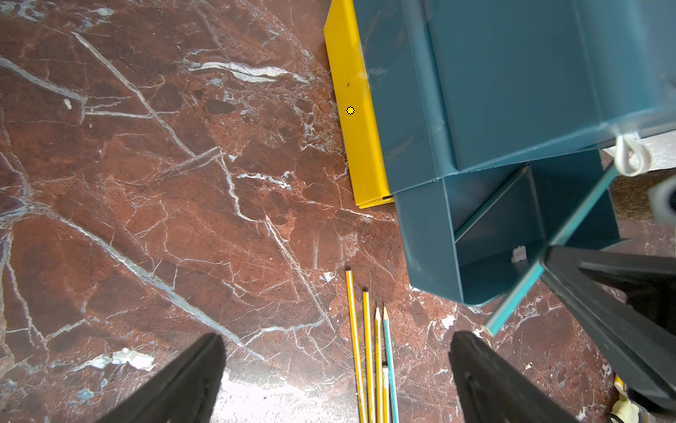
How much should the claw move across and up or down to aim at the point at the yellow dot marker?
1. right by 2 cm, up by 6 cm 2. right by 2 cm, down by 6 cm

1

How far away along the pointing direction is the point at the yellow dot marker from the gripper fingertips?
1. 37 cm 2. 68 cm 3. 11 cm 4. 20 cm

4

